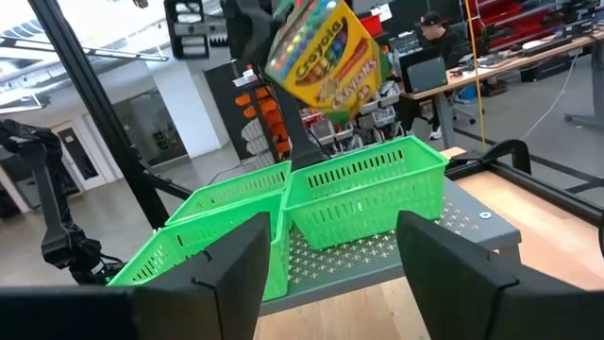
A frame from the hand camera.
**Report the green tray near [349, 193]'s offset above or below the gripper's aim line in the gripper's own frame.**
down by 6 centimetres

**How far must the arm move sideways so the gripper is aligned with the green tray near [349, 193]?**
right by 3 centimetres

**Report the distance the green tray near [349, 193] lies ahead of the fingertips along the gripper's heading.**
15 centimetres

